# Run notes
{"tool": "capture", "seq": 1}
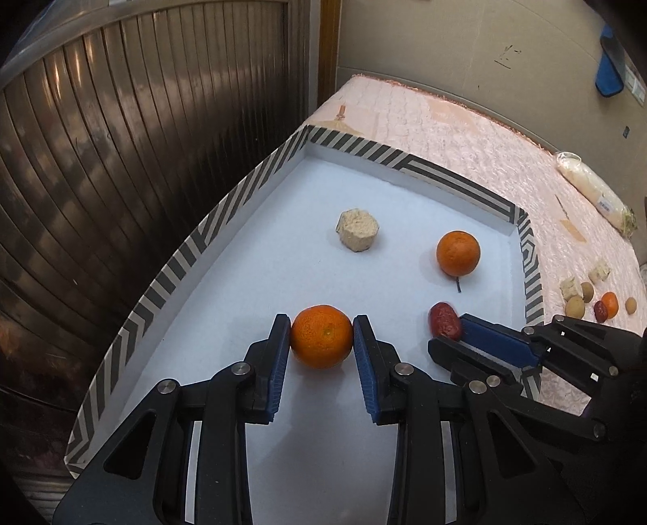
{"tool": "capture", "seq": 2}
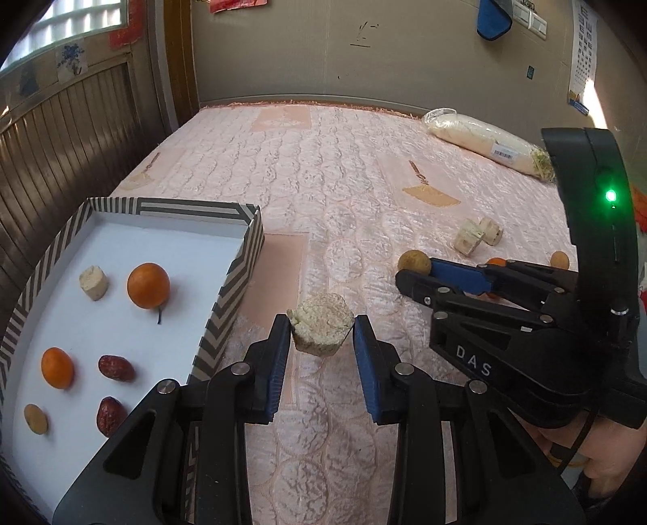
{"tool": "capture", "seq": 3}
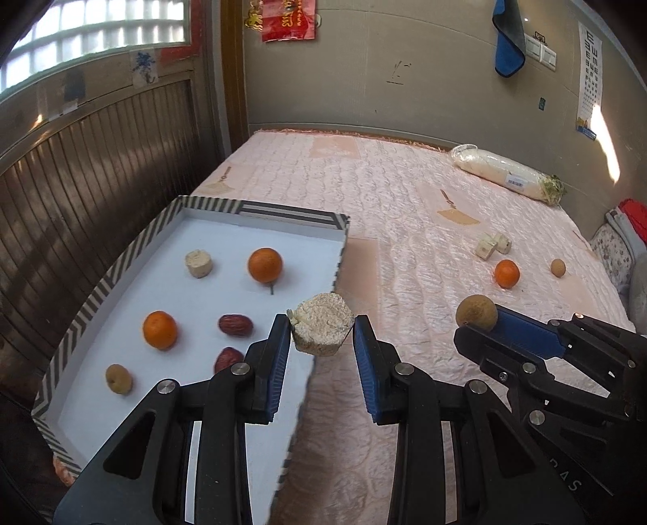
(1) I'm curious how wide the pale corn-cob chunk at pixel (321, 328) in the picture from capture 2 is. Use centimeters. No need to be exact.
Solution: 3
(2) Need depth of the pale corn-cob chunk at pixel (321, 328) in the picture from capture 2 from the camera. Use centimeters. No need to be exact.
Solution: 11
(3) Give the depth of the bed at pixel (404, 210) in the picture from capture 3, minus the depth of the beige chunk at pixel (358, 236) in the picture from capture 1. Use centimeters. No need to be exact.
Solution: 18
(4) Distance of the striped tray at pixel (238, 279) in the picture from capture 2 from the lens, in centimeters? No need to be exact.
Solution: 15
